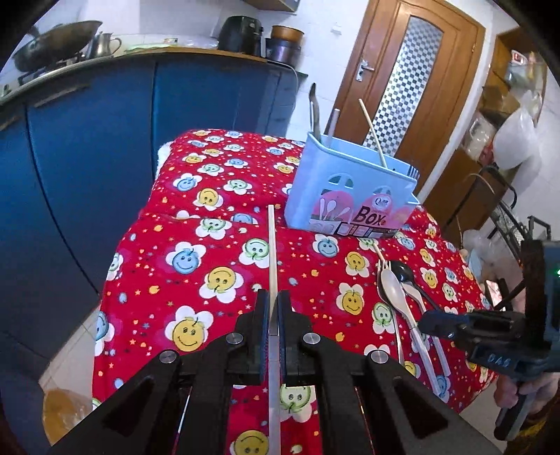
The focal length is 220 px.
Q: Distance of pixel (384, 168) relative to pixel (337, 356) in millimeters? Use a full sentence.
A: Measured in 3D, the distance from pixel (337, 356) to pixel (384, 168) is 213 millimeters.
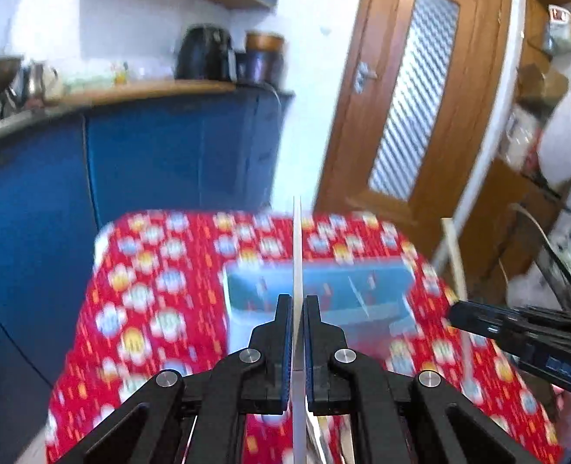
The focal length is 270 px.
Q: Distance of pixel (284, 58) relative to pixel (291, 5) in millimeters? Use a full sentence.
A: Measured in 3D, the distance from pixel (291, 5) to pixel (284, 58) is 359 millimeters.
